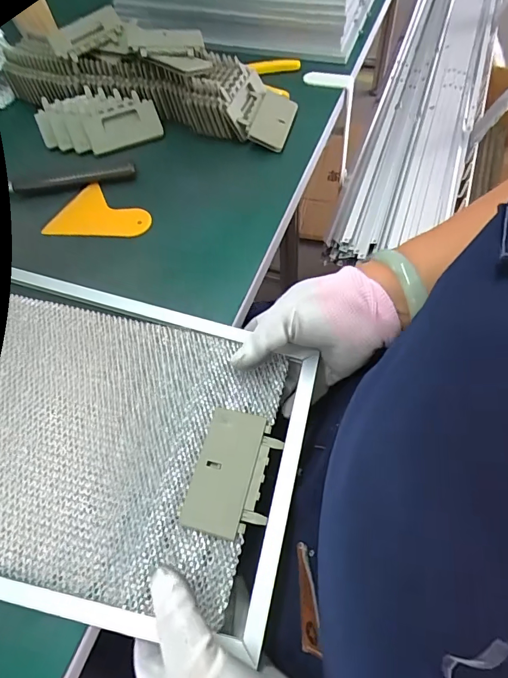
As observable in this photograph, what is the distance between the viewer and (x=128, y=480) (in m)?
0.30

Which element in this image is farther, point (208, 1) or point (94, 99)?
point (208, 1)

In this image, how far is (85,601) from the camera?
0.854 feet

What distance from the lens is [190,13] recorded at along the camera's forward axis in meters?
0.59

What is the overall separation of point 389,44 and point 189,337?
68.88 inches

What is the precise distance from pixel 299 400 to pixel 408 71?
748 millimetres

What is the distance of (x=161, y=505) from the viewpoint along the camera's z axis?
294 millimetres

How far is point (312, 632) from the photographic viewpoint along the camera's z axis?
0.847 feet

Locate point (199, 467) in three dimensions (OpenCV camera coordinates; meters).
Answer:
(-0.039, 0.091, 0.300)

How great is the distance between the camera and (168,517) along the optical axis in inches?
11.38

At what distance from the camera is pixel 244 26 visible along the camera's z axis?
56.6cm

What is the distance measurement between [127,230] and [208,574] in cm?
32.5

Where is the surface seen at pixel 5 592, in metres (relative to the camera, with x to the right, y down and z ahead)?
(-0.157, 0.161, 0.266)

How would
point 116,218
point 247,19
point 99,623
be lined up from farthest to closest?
point 247,19
point 116,218
point 99,623

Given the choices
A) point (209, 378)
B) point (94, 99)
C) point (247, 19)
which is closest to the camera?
point (209, 378)

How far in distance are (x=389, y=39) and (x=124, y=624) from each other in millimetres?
1912

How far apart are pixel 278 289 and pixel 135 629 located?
3.165ft

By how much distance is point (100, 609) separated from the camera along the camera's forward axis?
10.16 inches

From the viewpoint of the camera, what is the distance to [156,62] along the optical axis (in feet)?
1.54

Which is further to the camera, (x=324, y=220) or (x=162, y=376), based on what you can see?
(x=324, y=220)

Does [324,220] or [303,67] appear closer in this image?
[303,67]

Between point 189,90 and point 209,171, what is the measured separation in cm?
9.3

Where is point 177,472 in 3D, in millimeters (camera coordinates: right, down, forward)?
(-55, 97, 304)
